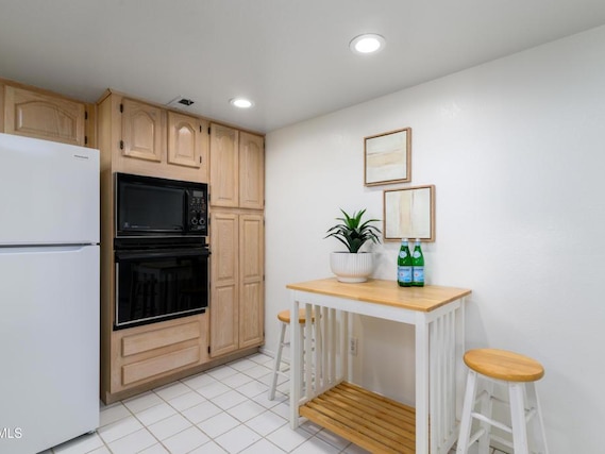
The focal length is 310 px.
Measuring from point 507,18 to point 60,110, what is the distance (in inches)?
112

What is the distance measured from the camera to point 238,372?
2831mm

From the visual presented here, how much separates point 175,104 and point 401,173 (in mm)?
1816

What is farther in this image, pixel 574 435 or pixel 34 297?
pixel 34 297

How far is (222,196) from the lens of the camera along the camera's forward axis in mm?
2874

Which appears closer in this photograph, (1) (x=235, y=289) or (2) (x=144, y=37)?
(2) (x=144, y=37)

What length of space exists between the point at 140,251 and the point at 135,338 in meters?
0.64

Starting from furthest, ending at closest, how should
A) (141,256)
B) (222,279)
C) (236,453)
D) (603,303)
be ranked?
(222,279), (141,256), (236,453), (603,303)

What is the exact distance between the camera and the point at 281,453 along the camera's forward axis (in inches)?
69.6

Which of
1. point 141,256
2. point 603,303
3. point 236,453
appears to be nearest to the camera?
point 603,303

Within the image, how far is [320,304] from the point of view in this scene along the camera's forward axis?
1.88 meters

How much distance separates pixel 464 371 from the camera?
1.86 meters

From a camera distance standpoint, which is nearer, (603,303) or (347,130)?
(603,303)

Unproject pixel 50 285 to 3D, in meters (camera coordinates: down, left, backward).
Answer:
(0.33, 1.43, -1.83)

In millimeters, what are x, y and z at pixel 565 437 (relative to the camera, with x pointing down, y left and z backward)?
(1067, -1333, -1512)

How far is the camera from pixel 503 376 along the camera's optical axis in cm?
128

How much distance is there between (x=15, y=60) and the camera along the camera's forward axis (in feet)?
6.15

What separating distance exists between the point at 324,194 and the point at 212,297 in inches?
52.9

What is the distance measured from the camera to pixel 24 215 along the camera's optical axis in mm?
1769

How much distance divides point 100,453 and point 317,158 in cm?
245

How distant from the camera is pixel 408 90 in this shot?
2.13 meters

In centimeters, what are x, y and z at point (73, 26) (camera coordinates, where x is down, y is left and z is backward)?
(-97, 110, -156)

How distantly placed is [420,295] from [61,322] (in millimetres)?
2059
